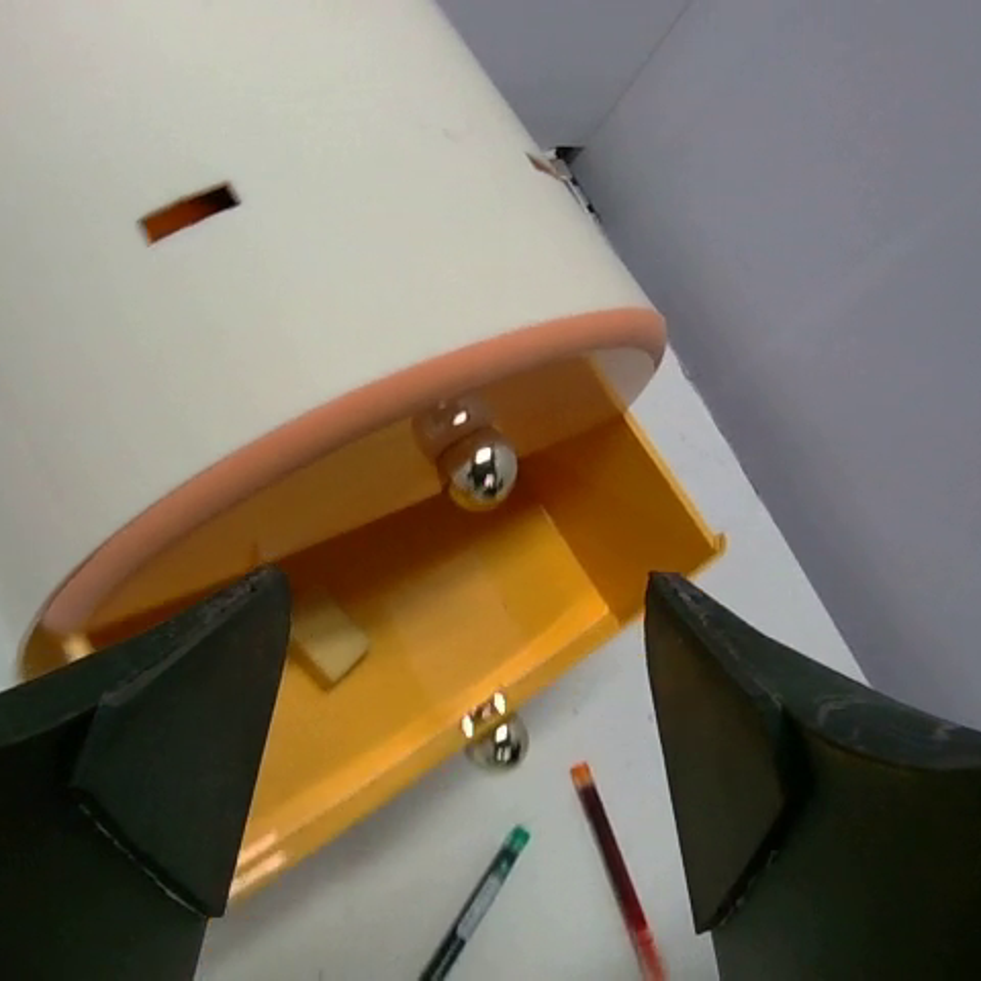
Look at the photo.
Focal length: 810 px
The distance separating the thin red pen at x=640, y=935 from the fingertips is 34.0 cm.
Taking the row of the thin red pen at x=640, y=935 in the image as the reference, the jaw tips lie above it.
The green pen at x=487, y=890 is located 28.8 cm from the end effector's fingertips.
